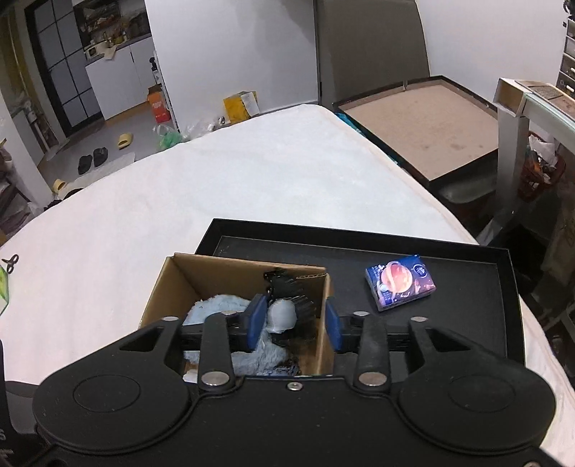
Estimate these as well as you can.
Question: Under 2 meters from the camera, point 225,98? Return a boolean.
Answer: True

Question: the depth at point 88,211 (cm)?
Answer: Around 45.4 centimeters

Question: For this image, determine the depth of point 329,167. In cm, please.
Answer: Around 44.4 centimeters

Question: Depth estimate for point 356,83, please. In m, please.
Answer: Around 0.624 meters

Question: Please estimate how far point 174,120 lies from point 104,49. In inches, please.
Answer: Around 55.5 inches

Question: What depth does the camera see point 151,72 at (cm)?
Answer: Around 180.7 centimeters

